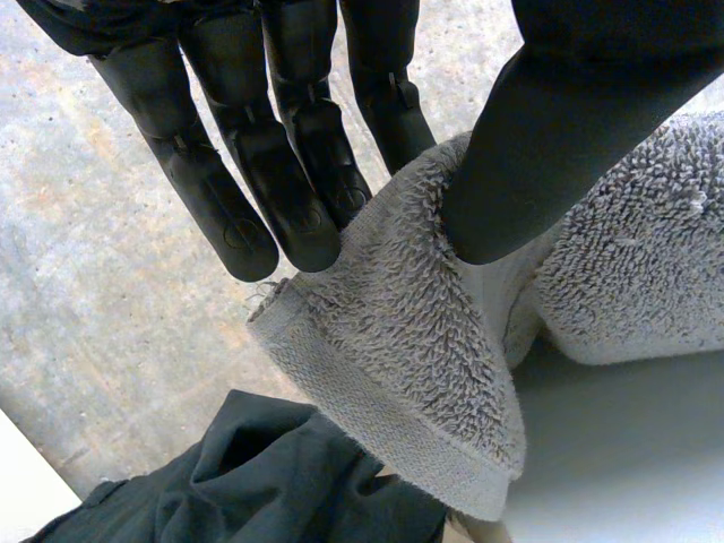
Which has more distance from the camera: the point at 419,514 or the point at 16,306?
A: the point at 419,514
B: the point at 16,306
B
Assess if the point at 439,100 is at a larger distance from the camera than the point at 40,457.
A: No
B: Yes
B
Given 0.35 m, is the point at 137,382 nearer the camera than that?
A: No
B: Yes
A
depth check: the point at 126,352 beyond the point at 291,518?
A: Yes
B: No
A
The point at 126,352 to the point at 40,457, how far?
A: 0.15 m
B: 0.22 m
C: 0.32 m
A
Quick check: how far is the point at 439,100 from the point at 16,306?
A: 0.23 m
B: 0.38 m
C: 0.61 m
C
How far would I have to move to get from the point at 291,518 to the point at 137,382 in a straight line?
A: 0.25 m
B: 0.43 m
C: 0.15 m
B
